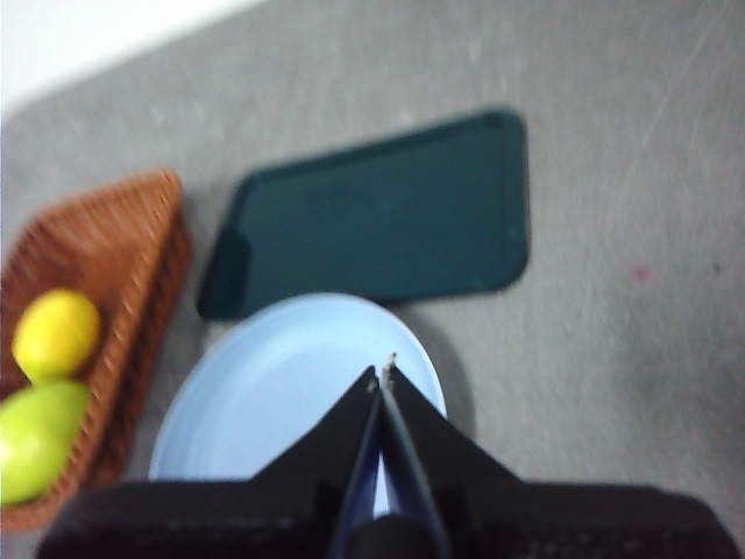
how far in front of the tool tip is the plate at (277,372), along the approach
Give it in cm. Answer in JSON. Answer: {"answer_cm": 21.8}
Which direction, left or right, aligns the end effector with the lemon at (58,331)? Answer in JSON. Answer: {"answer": "left"}
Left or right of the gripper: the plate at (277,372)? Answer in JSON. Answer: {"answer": "left"}
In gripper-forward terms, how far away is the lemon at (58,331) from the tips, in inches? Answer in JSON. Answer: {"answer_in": 10.7}
